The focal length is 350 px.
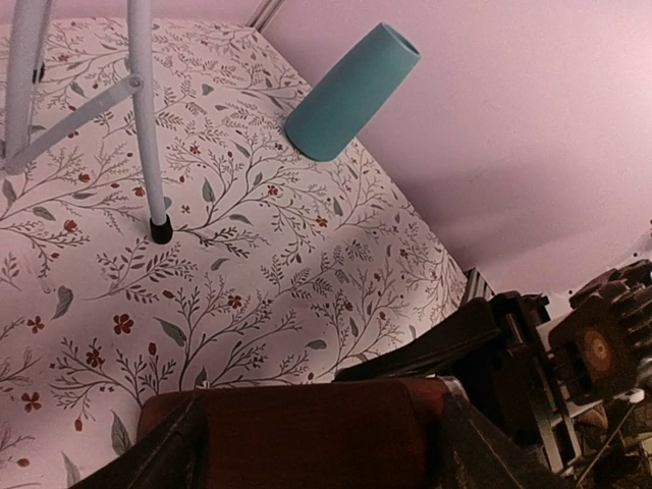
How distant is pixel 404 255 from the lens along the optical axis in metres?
0.536

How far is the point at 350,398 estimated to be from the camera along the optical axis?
102 millimetres

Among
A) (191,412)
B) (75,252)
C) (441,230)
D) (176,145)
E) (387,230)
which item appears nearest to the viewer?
(191,412)

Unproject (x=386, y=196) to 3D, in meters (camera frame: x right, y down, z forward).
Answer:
(0.113, -0.078, 0.603)

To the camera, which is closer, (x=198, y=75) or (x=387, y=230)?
(x=198, y=75)

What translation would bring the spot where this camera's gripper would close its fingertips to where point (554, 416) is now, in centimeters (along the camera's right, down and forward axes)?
(11.0, 3.2, 3.2)

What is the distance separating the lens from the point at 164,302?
10.25 inches

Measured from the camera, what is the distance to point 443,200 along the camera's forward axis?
2.214 feet

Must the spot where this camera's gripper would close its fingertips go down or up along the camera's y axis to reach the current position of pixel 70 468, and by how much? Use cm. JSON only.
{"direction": "down", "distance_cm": 9.5}

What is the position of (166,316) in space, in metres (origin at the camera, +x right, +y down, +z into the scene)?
(-0.125, 0.061, 0.255)

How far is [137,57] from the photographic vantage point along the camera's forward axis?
151mm

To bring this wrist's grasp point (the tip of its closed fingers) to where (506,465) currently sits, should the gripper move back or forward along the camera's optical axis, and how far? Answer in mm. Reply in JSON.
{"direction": "back", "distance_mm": 39}

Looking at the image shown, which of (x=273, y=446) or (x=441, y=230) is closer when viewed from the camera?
(x=273, y=446)

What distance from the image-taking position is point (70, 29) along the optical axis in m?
0.326

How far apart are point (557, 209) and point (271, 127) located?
547 mm

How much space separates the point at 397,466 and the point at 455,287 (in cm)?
55.6

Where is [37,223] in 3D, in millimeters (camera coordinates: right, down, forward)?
(-229, -13, 214)

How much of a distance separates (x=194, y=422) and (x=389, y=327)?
1.196ft

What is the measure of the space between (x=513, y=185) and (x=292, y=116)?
1.416 ft

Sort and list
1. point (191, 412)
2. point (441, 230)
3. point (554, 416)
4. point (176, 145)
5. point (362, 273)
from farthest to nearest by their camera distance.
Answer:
point (441, 230) → point (362, 273) → point (176, 145) → point (554, 416) → point (191, 412)

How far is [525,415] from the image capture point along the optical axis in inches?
4.99

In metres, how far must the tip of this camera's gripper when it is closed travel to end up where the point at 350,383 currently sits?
0.018

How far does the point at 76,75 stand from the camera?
0.303 m

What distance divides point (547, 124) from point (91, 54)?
72.9 cm

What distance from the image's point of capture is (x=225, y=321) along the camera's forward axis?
0.288 metres

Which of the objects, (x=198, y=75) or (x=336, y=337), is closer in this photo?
(x=336, y=337)

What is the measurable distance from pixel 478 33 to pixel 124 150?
1.956 ft
